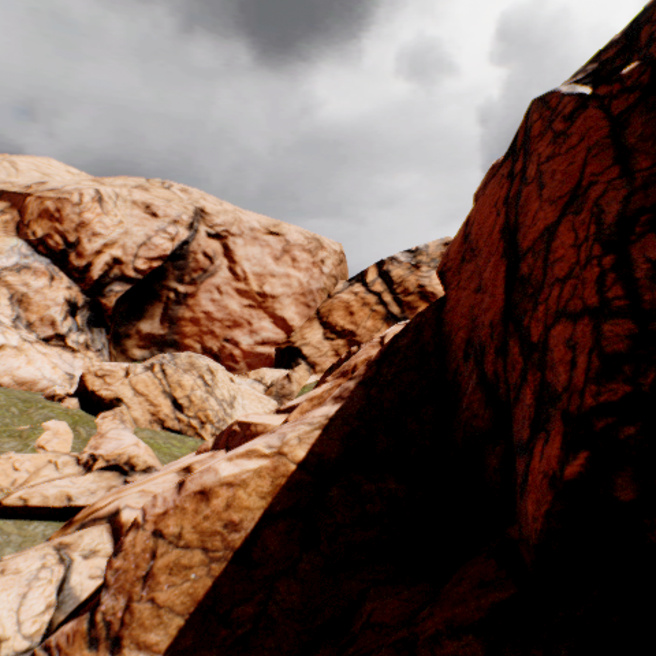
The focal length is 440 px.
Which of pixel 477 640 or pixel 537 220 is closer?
pixel 477 640

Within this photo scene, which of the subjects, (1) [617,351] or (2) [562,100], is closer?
(1) [617,351]

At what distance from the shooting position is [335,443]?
12155mm

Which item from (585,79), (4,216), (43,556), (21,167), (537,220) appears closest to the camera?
(537,220)

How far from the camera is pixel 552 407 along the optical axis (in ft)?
22.7

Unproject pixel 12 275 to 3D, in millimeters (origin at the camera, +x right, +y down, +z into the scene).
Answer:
(-22473, -3798, 32829)

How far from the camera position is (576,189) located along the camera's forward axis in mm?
8031

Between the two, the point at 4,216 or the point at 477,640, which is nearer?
the point at 477,640

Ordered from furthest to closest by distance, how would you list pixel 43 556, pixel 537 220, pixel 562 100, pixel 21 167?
1. pixel 21 167
2. pixel 43 556
3. pixel 562 100
4. pixel 537 220

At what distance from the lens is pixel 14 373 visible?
1136 inches

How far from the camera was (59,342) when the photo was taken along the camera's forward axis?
33.3 meters

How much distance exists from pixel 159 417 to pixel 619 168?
2524 centimetres

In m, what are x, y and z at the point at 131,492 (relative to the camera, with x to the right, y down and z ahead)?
(-6.79, 5.74, 15.77)

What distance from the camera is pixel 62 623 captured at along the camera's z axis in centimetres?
1196

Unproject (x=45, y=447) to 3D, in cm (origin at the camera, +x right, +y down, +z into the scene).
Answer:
(-1314, 559, 2140)

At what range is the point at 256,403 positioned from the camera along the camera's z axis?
30.9m

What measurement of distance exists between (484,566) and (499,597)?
0.61 metres

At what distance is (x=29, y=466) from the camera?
19.5 metres

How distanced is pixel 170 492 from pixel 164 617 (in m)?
2.93

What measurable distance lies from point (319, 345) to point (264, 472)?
90.6ft

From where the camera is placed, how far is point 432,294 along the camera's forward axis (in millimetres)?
37544

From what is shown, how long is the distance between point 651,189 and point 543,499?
520 centimetres

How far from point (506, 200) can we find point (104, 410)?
24058 mm
